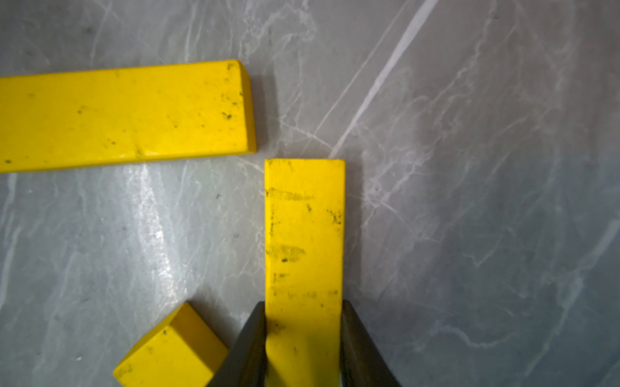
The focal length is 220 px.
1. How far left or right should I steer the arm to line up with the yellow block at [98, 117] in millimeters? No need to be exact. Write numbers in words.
seventy-one millimetres left
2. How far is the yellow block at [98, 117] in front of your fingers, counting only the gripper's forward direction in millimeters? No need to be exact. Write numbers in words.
thirteen millimetres
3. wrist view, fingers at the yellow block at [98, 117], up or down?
up
